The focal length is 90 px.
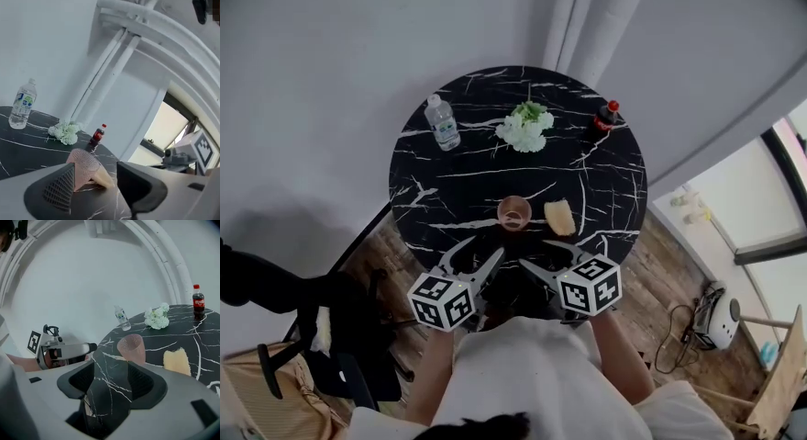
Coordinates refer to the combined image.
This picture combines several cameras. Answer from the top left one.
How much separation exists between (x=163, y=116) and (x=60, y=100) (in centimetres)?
167.8

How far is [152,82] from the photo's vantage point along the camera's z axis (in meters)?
1.059

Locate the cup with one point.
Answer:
[84, 168]

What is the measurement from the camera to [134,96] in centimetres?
103.0

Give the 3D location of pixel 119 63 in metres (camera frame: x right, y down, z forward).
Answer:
(0.113, -0.478, 0.857)

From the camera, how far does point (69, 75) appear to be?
0.919 metres

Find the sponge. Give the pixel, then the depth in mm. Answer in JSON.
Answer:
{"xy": [103, 177], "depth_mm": 243}

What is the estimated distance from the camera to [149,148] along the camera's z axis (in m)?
1.258

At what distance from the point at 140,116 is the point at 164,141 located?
100.3 centimetres

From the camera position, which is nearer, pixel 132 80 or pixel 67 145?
pixel 67 145

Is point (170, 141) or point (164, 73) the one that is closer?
point (164, 73)

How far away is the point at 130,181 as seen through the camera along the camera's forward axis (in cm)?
7.7

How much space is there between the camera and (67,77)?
0.905 metres

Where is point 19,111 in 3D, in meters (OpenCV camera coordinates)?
(-0.306, -0.004, 0.197)

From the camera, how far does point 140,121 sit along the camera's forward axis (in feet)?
3.307

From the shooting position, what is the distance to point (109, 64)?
2.893ft

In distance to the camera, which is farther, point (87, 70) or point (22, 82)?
point (87, 70)

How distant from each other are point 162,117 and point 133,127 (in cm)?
84.6

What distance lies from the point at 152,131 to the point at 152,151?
384 mm
